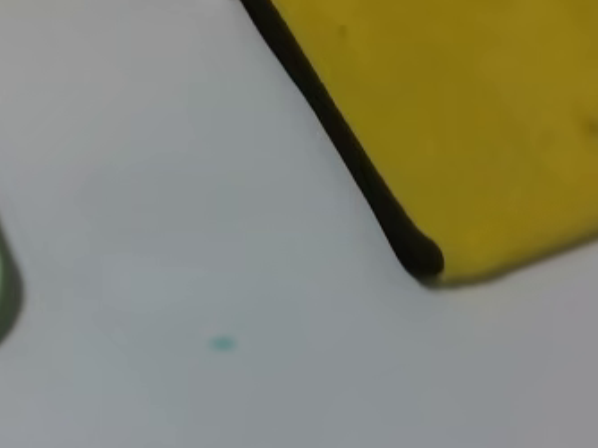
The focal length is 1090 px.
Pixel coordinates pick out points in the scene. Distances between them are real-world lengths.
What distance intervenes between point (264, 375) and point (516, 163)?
13.6cm

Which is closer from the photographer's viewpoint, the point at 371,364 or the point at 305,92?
the point at 371,364

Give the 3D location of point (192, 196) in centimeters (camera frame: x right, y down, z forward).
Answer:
(-4.2, -1.1, 43.0)

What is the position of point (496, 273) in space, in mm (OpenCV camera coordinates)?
(75, 19, 420)

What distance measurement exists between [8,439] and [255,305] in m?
0.101

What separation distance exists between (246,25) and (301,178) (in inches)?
3.44

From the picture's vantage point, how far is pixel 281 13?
48.0cm

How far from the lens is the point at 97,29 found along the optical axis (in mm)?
479

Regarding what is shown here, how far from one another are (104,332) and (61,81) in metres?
0.125

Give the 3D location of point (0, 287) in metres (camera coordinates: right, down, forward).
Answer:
(-0.109, 0.023, 0.394)

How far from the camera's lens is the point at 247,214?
0.427m

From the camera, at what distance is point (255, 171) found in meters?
0.440

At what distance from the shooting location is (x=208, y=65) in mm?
472

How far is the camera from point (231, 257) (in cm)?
41.5

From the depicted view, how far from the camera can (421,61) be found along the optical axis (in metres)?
0.468

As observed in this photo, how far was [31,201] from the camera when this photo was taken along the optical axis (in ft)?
1.386

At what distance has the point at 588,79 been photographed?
46.9 cm

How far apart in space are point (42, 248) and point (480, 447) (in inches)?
6.98

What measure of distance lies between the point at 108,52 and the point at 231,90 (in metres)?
0.057

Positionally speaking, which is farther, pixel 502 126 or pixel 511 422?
pixel 502 126
